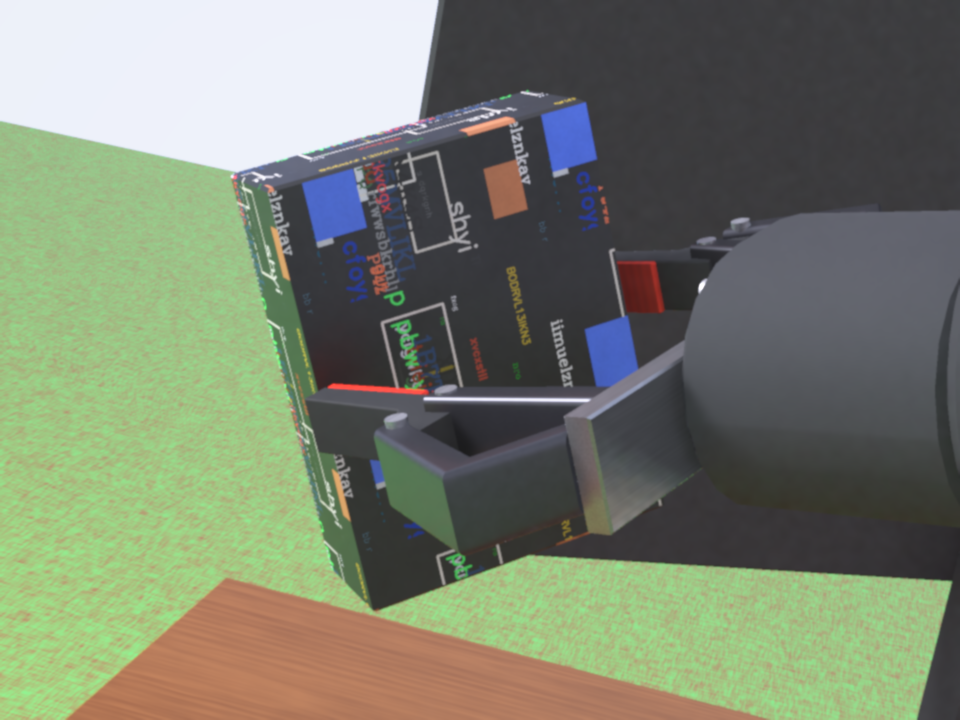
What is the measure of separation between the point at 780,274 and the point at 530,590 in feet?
7.742

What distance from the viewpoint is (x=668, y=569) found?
285.8 cm

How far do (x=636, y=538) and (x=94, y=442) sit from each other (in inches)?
93.70

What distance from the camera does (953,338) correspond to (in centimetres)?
30.8

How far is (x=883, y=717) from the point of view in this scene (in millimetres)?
2452

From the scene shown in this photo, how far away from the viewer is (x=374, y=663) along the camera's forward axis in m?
0.889

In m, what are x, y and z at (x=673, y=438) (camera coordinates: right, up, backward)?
(0.036, -0.015, -0.344)

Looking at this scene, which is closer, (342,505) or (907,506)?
(907,506)

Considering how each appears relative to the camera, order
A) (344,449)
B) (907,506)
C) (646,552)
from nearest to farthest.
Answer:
(907,506)
(344,449)
(646,552)

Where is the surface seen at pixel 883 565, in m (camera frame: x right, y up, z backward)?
(0.157, -0.080, -0.717)

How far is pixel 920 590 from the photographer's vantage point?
9.734 ft

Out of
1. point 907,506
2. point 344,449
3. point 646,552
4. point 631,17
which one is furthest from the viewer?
point 646,552

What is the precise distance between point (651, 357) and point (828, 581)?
234.8 cm

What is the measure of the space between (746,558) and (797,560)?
0.85 inches

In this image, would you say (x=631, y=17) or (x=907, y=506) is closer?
(x=907, y=506)

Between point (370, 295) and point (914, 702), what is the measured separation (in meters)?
2.260

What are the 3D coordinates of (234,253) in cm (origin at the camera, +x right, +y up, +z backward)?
(-59.6, 25.9, -446.5)

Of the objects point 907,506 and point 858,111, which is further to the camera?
point 858,111

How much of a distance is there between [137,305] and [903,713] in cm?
196.0

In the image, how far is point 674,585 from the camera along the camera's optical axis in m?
2.795

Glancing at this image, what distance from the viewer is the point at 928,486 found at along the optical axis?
31.8cm

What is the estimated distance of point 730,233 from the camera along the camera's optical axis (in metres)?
0.440

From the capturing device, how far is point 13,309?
143.33 inches
